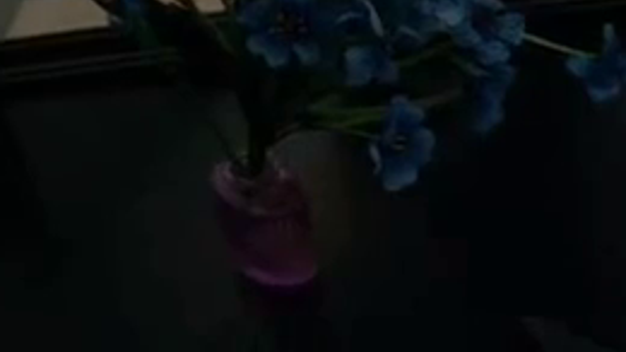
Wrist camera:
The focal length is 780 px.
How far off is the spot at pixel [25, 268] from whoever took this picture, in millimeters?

542 mm.

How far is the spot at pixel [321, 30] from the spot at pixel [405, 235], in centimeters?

26.3 cm.

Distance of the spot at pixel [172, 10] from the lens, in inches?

25.9 in.

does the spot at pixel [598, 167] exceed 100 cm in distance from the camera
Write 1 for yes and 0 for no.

0

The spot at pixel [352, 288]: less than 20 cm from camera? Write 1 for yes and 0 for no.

0

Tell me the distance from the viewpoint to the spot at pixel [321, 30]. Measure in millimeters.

283 mm.

